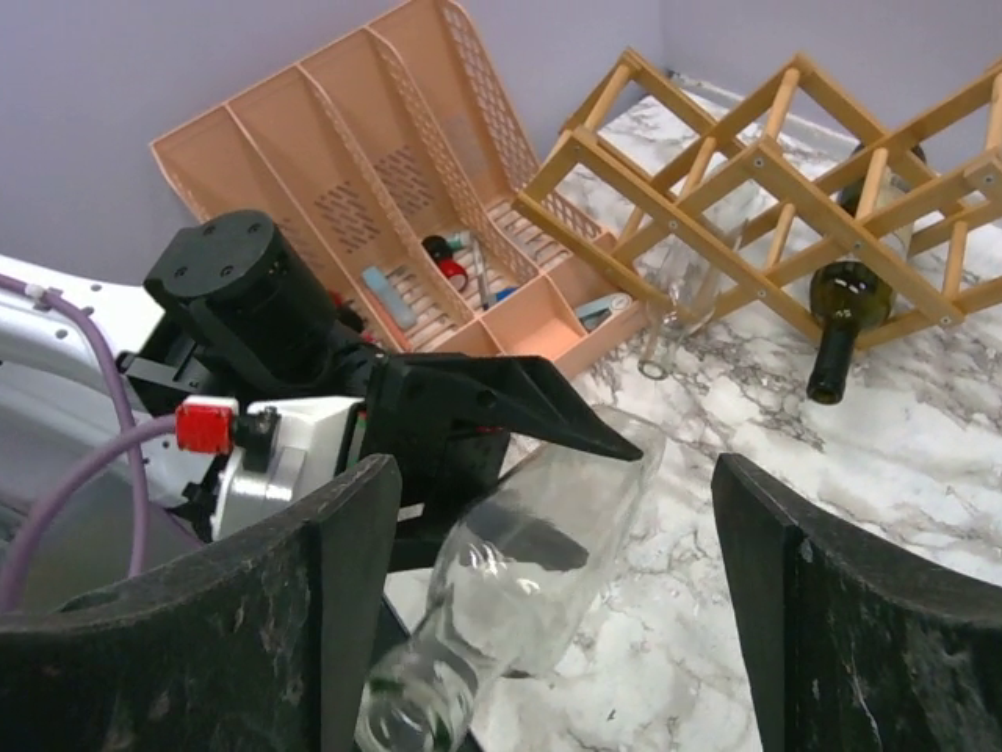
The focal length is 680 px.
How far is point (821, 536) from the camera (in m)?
0.095
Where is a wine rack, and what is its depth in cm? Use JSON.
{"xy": [996, 195], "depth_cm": 44.9}
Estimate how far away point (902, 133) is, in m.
0.560
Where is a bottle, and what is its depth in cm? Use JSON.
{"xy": [849, 290], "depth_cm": 57.9}
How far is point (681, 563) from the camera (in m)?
0.575
